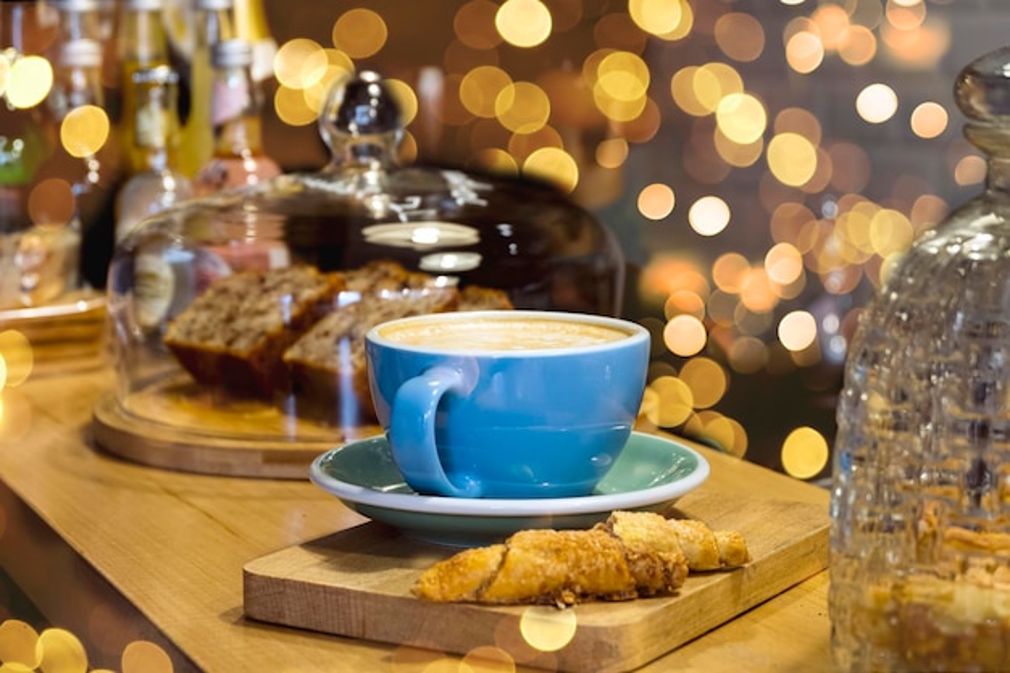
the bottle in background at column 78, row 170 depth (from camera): 145 cm
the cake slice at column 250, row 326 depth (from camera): 112 cm
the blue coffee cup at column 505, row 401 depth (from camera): 85 cm
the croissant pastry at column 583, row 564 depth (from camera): 80 cm
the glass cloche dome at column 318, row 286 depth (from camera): 112 cm
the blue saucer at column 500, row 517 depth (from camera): 84 cm
